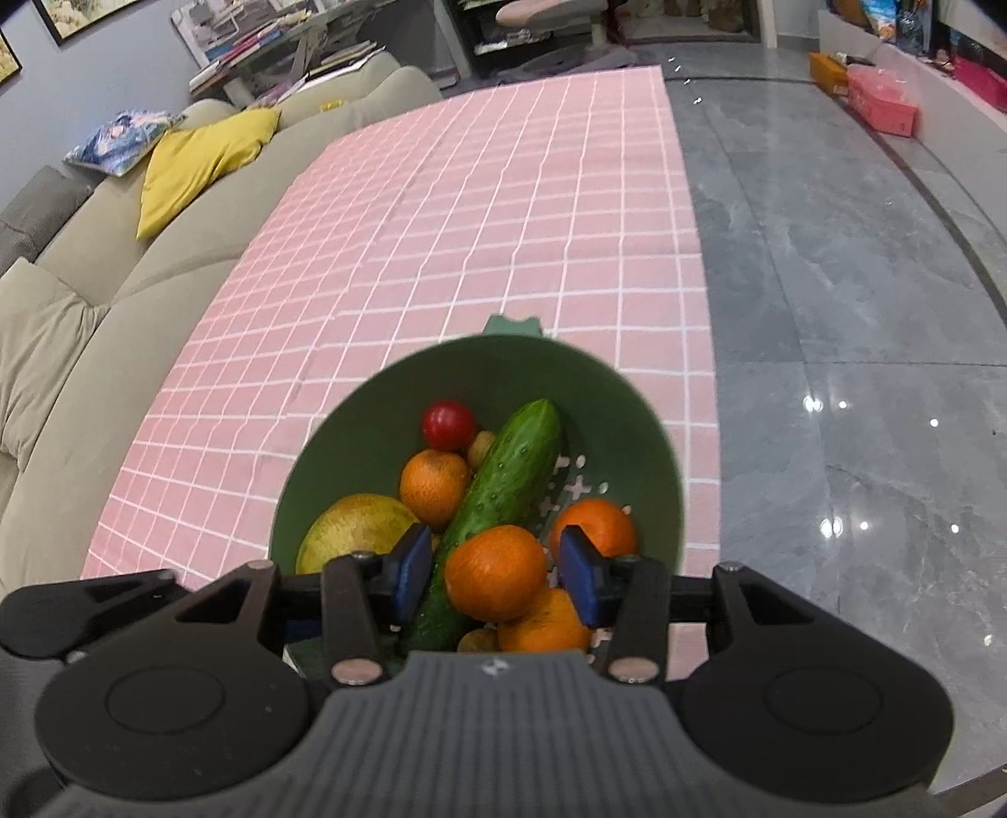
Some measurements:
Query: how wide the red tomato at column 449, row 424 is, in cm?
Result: 3.0
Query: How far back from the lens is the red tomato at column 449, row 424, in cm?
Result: 25.7
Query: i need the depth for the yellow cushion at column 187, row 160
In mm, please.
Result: 973
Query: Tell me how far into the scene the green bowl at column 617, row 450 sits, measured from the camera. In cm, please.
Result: 22.8
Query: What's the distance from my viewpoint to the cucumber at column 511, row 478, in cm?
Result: 23.5
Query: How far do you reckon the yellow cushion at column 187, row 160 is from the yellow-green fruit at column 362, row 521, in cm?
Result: 137.9
